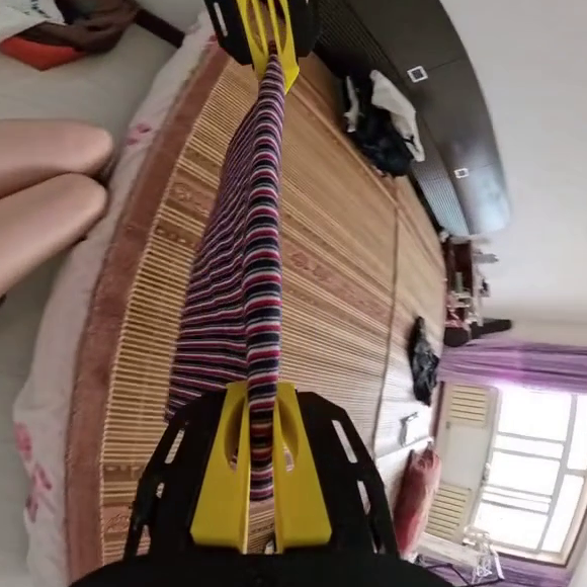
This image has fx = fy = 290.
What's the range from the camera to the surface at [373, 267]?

1.51 m

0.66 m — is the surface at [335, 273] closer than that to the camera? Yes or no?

No

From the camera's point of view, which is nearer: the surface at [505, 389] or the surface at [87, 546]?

The surface at [87, 546]

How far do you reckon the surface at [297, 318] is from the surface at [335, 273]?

0.32 m

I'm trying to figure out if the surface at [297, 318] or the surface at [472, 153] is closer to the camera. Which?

The surface at [297, 318]

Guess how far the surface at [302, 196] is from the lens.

1.11 m

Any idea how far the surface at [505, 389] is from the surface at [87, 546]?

6.73 m

